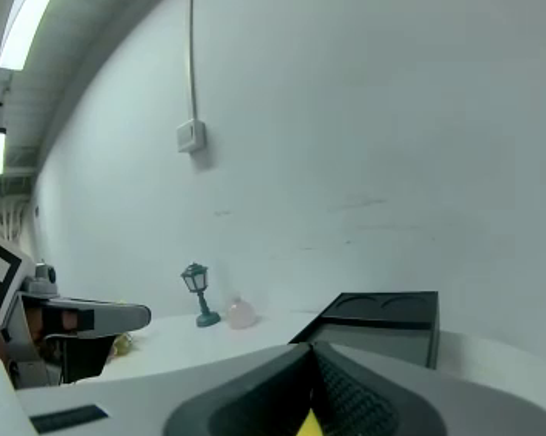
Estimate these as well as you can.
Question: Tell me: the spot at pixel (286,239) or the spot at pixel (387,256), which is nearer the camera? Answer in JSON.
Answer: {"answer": "spot at pixel (387,256)"}

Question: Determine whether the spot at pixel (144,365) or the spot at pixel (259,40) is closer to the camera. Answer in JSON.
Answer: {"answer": "spot at pixel (144,365)"}

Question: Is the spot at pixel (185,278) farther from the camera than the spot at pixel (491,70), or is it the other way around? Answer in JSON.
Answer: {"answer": "spot at pixel (185,278)"}

